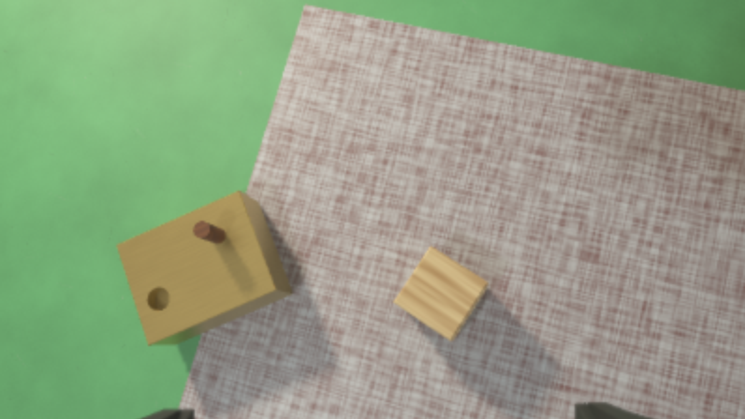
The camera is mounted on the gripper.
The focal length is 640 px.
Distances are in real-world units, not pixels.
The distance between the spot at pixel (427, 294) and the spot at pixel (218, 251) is 11.4 centimetres.
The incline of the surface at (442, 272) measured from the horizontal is 0°.
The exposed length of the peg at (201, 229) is 2.1 centimetres.
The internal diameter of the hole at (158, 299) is 1.3 centimetres.
